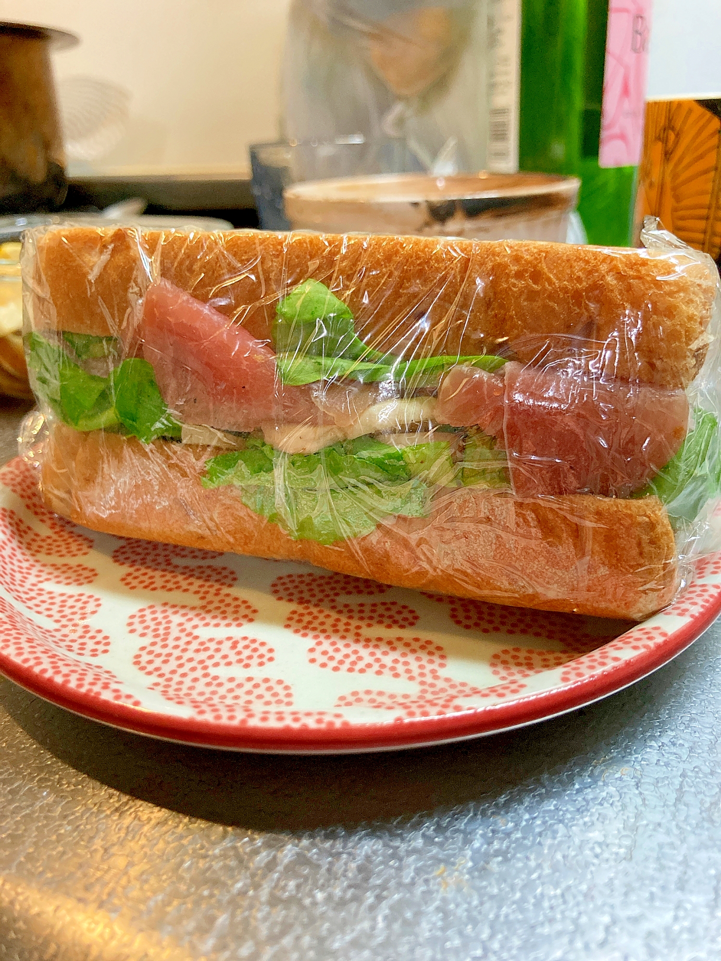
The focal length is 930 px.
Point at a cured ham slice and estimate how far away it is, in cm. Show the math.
Location: (569, 426)
Edges: (438, 400), (678, 446)
Size in pixels = √((678 - 438)² + (446 - 400)²) = 244 px
Physical size ≈ 4.6 cm
Distance = focal length × physical size / size in pixels = 930 × 4.6 / 244 = 17.5 cm
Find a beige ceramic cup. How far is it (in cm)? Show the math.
Location: (436, 206)
Edges: (286, 203), (575, 203)
Size in pixels = 575 - 286 = 289 px
Physical size ≈ 8.0 cm
Distance = focal length × physical size / size in pixels = 930 × 8.0 / 289 = 25.7 cm
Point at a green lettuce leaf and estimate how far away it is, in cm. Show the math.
Location: (328, 485)
Edges: (203, 483), (429, 487)
Size in pixels = √((429 - 203)² + (487 - 483)²) = 226 px
Physical size ≈ 4.7 cm
Distance = focal length × physical size / size in pixels = 930 × 4.7 / 226 = 19.3 cm
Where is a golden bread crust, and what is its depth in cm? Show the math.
Location: (397, 549)
Edges: (41, 477), (676, 573)
Size in pixels = √((676 - 41)² + (573 - 477)²) = 642 px
Physical size ≈ 13.1 cm
Distance = focal length × physical size / size in pixels = 930 × 13.1 / 642 = 19.0 cm
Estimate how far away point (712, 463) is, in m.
0.18
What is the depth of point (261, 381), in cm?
19.2
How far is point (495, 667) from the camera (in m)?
0.18
